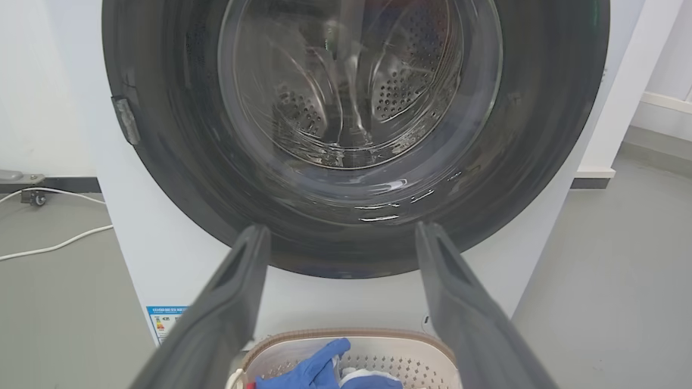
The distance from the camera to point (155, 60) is 36.2 cm.
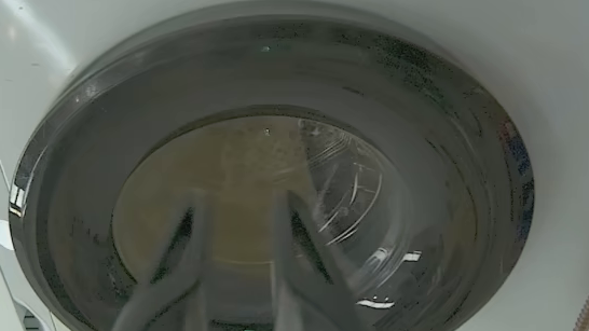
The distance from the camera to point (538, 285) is 63.4 cm.
